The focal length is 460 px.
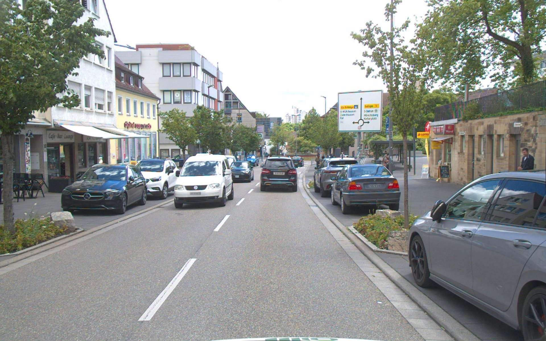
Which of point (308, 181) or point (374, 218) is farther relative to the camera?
point (308, 181)

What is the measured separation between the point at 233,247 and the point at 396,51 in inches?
193

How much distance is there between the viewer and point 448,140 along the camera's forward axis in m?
27.8

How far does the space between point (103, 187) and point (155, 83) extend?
177 feet

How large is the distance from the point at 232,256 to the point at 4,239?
15.5 ft

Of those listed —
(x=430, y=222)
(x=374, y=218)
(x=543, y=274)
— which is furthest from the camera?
(x=374, y=218)

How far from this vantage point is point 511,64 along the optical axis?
27050mm

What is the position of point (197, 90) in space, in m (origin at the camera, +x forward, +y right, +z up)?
(65.81, -11.50, 10.52)

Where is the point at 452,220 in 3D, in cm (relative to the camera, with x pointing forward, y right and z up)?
(517, 197, -56)

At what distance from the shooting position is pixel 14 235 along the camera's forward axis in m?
9.49

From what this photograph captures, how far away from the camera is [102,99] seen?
2783cm

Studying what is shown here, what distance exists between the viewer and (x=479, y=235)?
438cm

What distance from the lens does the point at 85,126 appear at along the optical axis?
24.6 m

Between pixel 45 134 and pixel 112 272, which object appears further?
pixel 45 134

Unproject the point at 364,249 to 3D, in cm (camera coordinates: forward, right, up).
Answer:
(852, 161, -146)

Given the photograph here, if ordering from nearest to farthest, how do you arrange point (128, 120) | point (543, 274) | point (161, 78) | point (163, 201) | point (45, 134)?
point (543, 274)
point (163, 201)
point (45, 134)
point (128, 120)
point (161, 78)

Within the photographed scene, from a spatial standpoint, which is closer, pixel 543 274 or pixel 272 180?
pixel 543 274

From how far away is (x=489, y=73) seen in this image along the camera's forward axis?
91.1 ft

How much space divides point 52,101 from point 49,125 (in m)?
13.9

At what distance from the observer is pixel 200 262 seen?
7266mm

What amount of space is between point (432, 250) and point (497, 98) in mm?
16655

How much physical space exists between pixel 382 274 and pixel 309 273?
108cm

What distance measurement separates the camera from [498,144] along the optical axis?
19194 mm
